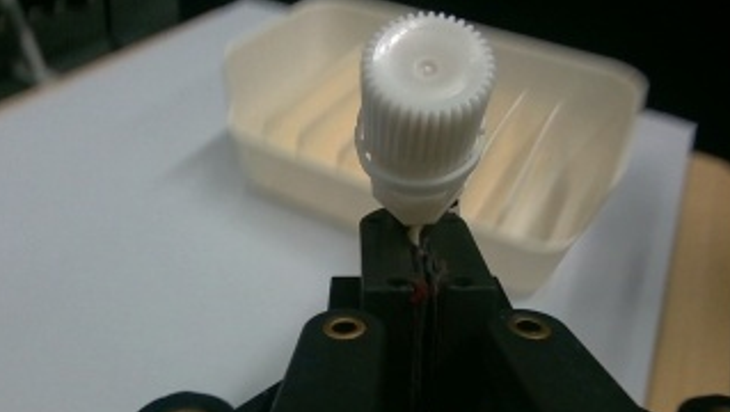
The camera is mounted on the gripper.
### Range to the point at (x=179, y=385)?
The camera is separated from the point at (x=179, y=385) by 9.3 in.

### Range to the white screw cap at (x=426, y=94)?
The camera is separated from the white screw cap at (x=426, y=94) by 3.2 in.

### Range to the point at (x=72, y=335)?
The camera is separated from the point at (x=72, y=335) by 10.0 in.

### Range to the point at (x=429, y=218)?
The camera is separated from the point at (x=429, y=218) by 4.0 in.

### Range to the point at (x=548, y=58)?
The camera is separated from the point at (x=548, y=58) by 13.0 in.

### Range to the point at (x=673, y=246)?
The camera is separated from the point at (x=673, y=246) by 14.0 in.

